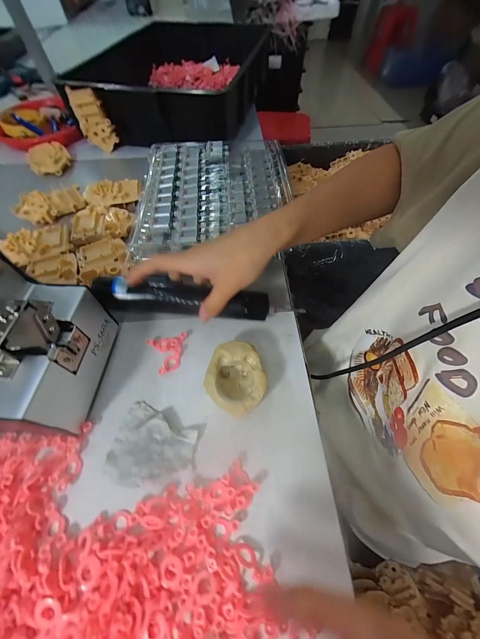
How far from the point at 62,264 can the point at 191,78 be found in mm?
750

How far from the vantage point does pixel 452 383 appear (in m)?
0.196

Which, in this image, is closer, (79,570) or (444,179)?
(79,570)

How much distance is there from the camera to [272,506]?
21.5 cm

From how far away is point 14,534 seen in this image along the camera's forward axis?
0.196 metres

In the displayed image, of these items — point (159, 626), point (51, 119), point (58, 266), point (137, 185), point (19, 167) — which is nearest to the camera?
point (159, 626)

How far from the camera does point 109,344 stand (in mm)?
292

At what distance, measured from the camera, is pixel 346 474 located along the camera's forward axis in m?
0.332

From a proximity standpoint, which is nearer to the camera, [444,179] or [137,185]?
[444,179]

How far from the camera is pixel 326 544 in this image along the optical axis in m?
0.200

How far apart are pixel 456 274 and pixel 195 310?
23.6 cm

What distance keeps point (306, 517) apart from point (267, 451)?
0.185ft

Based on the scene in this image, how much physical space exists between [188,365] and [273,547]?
0.175m

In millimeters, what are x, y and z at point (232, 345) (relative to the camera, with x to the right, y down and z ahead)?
(-8, 27, 257)

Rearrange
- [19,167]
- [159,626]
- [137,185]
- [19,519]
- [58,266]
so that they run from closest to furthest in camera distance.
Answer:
[159,626] < [19,519] < [58,266] < [137,185] < [19,167]

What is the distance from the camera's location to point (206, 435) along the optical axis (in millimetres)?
245

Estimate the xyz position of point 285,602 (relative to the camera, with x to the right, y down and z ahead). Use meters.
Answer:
(0.027, 0.166, 0.149)

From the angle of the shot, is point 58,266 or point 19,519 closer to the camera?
point 19,519

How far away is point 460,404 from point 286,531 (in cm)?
16.7

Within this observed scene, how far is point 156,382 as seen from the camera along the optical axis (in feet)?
0.902

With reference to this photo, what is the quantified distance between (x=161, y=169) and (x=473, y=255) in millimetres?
392

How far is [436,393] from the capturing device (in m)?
0.205

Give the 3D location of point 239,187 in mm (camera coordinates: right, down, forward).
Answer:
(0, -195, 377)
